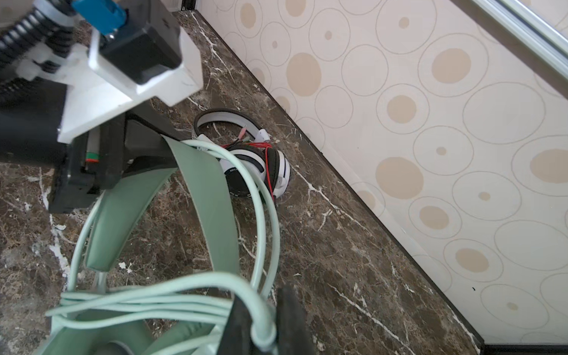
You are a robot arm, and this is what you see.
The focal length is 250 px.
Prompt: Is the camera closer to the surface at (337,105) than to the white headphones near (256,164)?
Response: Nope

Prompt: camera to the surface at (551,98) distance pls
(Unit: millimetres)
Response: 411 mm

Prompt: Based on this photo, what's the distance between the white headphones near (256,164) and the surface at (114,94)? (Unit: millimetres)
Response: 323 mm

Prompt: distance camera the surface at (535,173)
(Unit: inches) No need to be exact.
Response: 18 in

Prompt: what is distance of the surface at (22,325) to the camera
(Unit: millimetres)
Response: 295 mm

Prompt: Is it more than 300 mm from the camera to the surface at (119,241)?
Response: Nope

